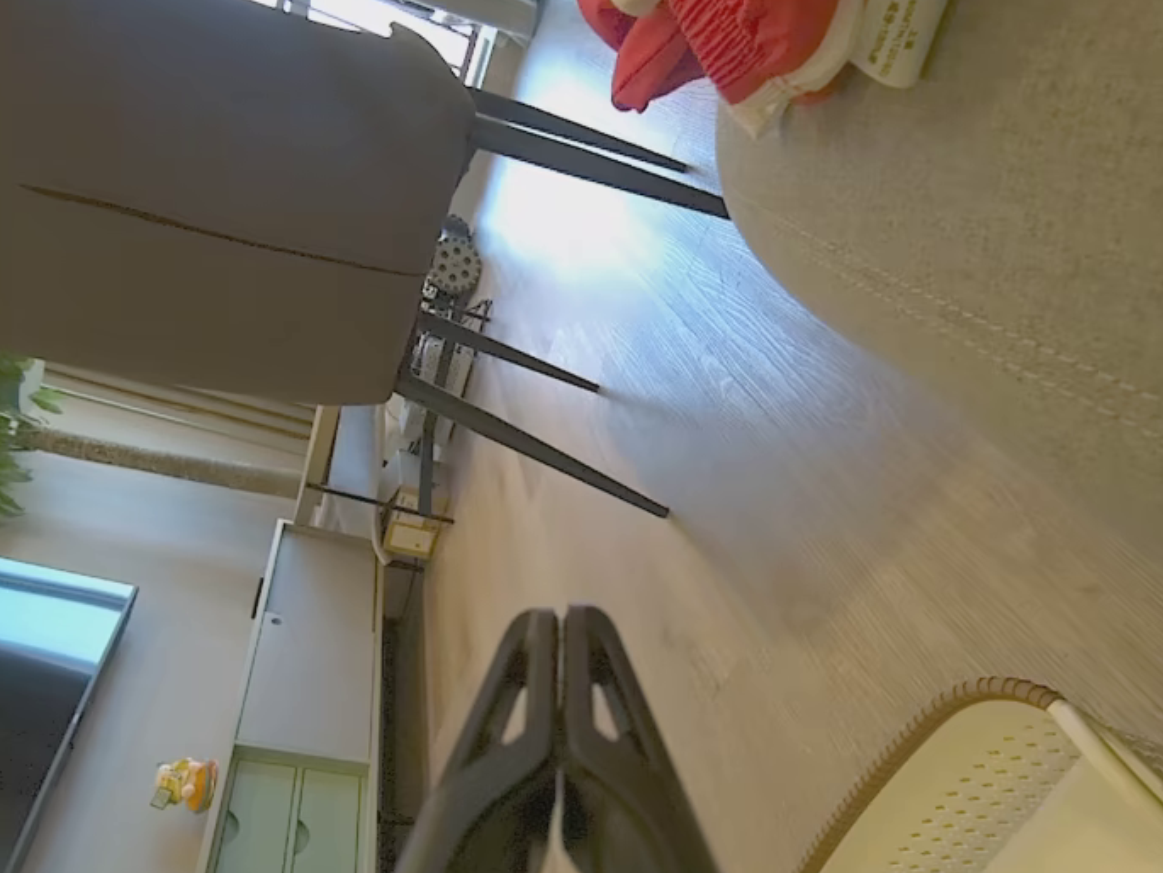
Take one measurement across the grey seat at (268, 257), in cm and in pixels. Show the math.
Real size ~ 38.6 cm
Endpoints: (236, 391), (325, 27)
Size in pixels = sqrt((325 - 236)**2 + (391 - 27)**2) = 375 px
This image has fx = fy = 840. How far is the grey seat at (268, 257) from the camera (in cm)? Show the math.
Depth = focal length * real size / size in pixels = 840 * 38.6 / 375 = 86.5 cm
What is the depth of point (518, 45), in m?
3.262
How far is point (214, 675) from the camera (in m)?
2.539
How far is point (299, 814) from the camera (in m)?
1.829
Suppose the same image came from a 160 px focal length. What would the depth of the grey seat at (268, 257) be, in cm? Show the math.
Depth = focal length * real size / size in pixels = 160 * 38.6 / 375 = 16.5 cm
